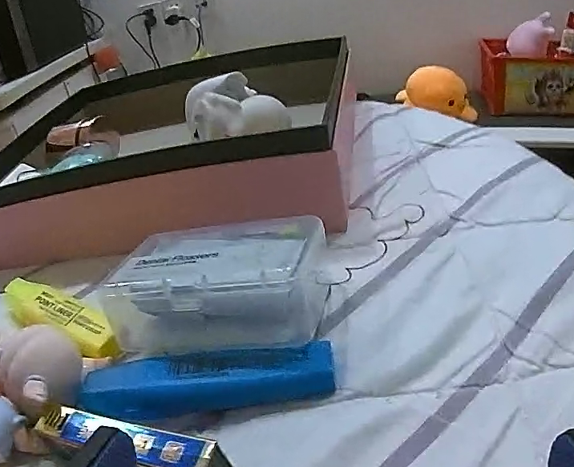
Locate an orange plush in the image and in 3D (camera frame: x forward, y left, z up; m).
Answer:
(438, 92), at (1.065, -0.337, 0.329)

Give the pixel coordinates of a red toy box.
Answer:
[546, 84]

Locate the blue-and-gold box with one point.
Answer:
[145,453]

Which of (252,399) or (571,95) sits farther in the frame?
(571,95)

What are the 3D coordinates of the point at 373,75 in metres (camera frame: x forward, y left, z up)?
(1.360, -0.238, 0.460)

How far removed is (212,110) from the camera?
31.0cm

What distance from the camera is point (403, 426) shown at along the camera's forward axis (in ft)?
0.49

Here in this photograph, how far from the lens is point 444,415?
150mm

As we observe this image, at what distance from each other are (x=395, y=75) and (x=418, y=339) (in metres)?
1.29

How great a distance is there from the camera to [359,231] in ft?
0.83

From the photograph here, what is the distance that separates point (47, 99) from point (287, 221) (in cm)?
119.1

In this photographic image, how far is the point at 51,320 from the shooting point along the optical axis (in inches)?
8.80

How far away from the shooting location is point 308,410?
16.5 cm

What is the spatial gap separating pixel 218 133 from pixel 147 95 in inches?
7.78

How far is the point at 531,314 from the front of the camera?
17.8 cm

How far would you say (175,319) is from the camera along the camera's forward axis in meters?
0.18

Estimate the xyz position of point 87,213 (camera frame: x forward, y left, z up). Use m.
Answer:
(0.275, 0.117, 0.014)

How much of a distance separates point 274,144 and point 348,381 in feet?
0.40

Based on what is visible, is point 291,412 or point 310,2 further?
point 310,2

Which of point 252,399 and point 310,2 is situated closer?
point 252,399
